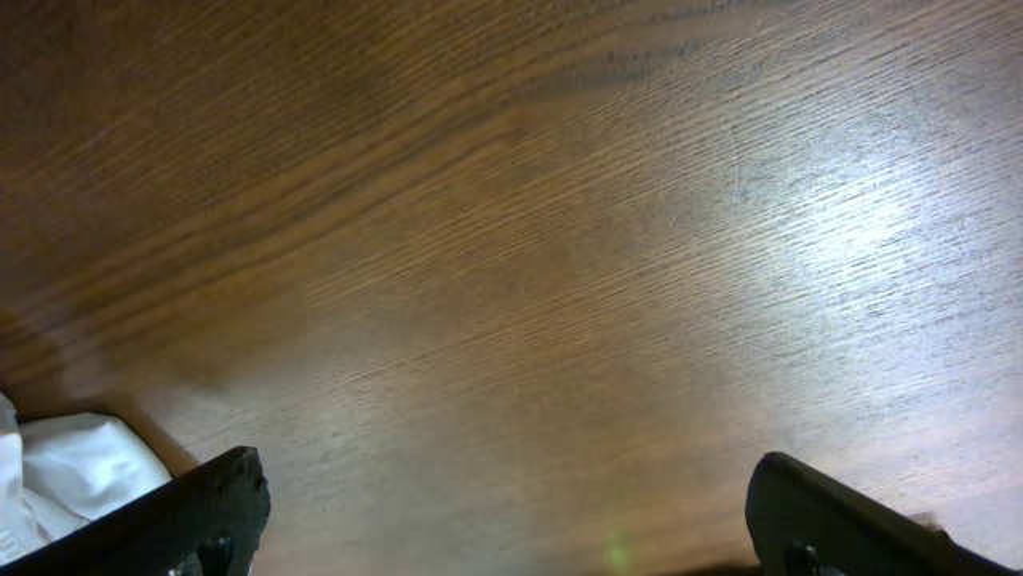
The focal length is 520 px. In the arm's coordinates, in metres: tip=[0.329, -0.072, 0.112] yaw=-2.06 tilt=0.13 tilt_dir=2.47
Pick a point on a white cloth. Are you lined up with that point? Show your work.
White cloth: pixel (80, 466)
Spot straight below the gripper: (516, 207)
Offset right in the image ≈ -0.232 m
Offset up in the image ≈ -0.149 m
Image right, in the arm's axes = (cos(yaw), sin(yaw)) = (cos(-2.06), sin(-2.06)) = (-0.470, -0.883)
Image up, in the arm's axes = (-sin(yaw), cos(yaw)) = (0.883, -0.470)
Move = offset right * image right + offset up * image up = -0.232 * (-0.470, -0.883) + (-0.149) * (0.883, -0.470) = (-0.023, 0.275) m
Target = tip + move = (0.329, -0.072) + (-0.023, 0.275) = (0.306, 0.203) m
Distance to move = sqrt((-0.023)^2 + 0.275^2) = 0.276 m
Lined up (within 0.02 m)? 0.276 >= 0.02, so no
